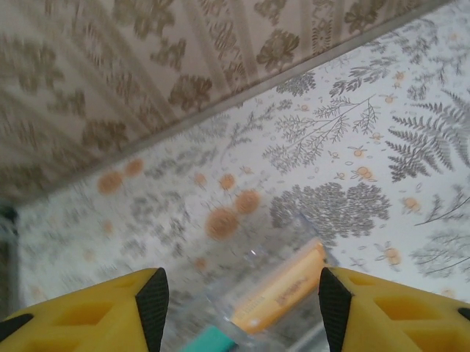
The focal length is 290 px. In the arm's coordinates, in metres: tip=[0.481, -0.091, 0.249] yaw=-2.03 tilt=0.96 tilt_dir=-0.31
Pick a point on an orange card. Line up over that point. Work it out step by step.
Orange card: pixel (283, 290)
Going straight down, the gripper lands at: (283, 308)
Error right in the picture ≈ 0.002 m
Error up in the picture ≈ 0.012 m
Picture right, in the arm's axes = (cos(yaw), sin(yaw)) = (cos(-2.03), sin(-2.03)) = (-0.443, -0.896)
Picture up, in the arm's axes = (-sin(yaw), cos(yaw)) = (0.896, -0.443)
Move = error right * picture right + error up * picture up = 0.002 * (-0.443, -0.896) + 0.012 * (0.896, -0.443) = (0.010, -0.007) m
Target = tip + move = (0.481, -0.091) + (0.010, -0.007) = (0.491, -0.098) m
Length of the move = sqrt(0.010^2 + (-0.007)^2) = 0.012 m
Lined up already (within 0.02 m)? 0.012 < 0.02, so yes
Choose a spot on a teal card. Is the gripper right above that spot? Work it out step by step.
Teal card: pixel (209, 341)
Going straight down, the gripper lands at: (283, 308)
Error right in the picture ≈ -0.058 m
Error up in the picture ≈ -0.023 m
Picture right, in the arm's axes = (cos(yaw), sin(yaw)) = (cos(-2.03), sin(-2.03)) = (-0.443, -0.896)
Picture up, in the arm's axes = (-sin(yaw), cos(yaw)) = (0.896, -0.443)
Move = error right * picture right + error up * picture up = -0.058 * (-0.443, -0.896) + (-0.023) * (0.896, -0.443) = (0.005, 0.062) m
Target = tip + move = (0.481, -0.091) + (0.005, 0.062) = (0.486, -0.029) m
Length of the move = sqrt(0.005^2 + 0.062^2) = 0.062 m
Lined up (within 0.02 m)? 0.062 >= 0.02, so no
